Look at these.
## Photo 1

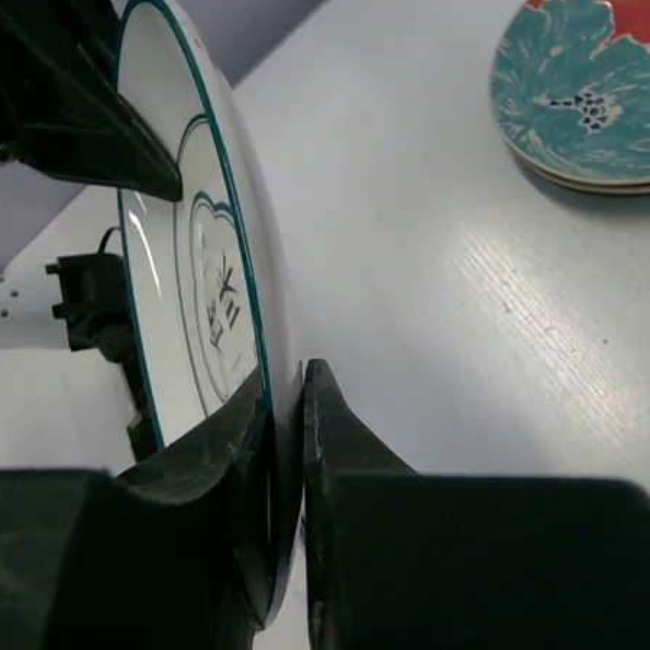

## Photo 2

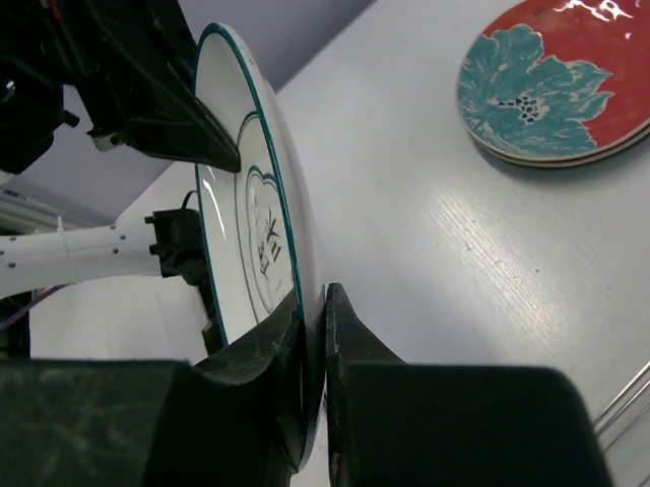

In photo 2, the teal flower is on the right.
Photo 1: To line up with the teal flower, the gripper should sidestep right.
